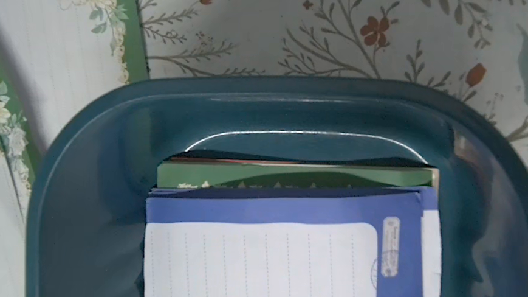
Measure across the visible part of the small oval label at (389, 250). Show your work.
Real span ≈ 2.4 cm
Endpoints: (389, 277), (391, 217)
Span in the image = √((391 - 389)² + (277 - 217)²) = 60 px
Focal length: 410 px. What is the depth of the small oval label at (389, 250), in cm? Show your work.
Distance from the camera = focal length · real span / span in the image = 410 · 2.4 / 60 = 16.4 cm
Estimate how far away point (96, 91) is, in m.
0.199
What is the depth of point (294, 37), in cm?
18.9
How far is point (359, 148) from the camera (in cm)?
17.8
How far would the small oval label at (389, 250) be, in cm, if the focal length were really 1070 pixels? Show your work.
Distance from the camera = focal length · real span / span in the image = 1070 · 2.4 / 60 = 42.8 cm
